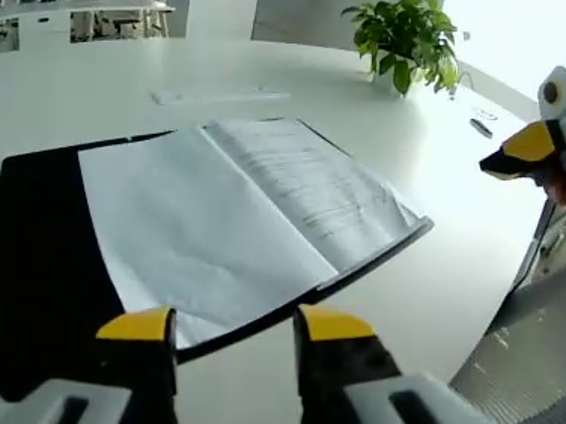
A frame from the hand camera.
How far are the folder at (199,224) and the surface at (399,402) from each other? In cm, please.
27 centimetres
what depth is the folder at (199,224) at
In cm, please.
30 centimetres
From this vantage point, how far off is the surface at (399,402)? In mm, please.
62 millimetres
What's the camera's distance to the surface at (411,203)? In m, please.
0.43 metres
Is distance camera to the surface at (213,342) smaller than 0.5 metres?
Yes
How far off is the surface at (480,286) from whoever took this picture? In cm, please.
33 centimetres
